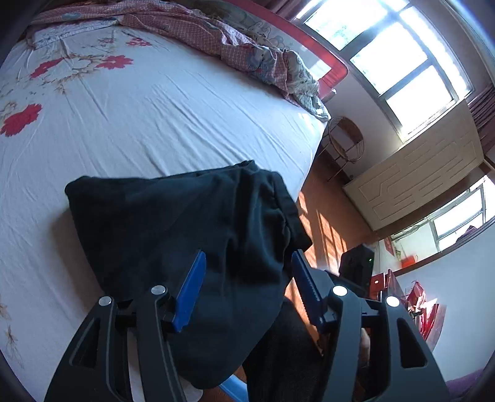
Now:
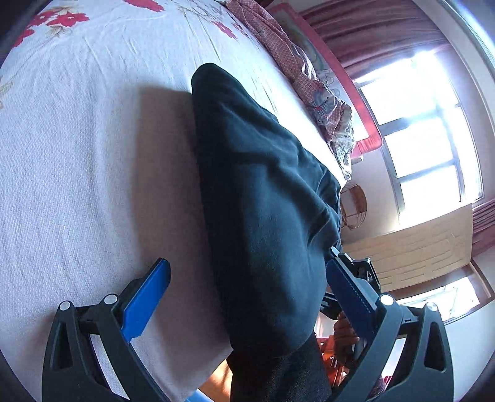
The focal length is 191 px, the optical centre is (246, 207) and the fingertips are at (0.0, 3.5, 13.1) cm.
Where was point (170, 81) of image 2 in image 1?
[66, 204]
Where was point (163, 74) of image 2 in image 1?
[60, 202]
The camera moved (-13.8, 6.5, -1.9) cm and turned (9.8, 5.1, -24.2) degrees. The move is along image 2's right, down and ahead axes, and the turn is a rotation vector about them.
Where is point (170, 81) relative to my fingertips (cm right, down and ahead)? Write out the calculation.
In image 1: (66, 204)
Lens distortion: too large to triangulate
Depth ≈ 16.0 cm
Right of the camera ≈ -8.2 cm
Down from the camera ≈ -13.5 cm
From the fingertips = (right, down, depth) - fingertips = (-8.2, -13.5, 16.0) - (0.0, 3.5, 13.1) = (-8.2, -17.0, 2.9) cm
Between the fingers? no
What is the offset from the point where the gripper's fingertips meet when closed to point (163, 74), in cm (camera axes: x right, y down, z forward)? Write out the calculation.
In image 1: (60, 202)
Lens distortion: too large to triangulate
Depth ≈ 15.4 cm
Right of the camera ≈ -8.9 cm
Down from the camera ≈ -14.3 cm
From the fingertips = (right, down, depth) - fingertips = (-8.9, -14.3, 15.4) - (0.0, 3.5, 13.1) = (-8.9, -17.8, 2.3) cm
Between the fingers? no
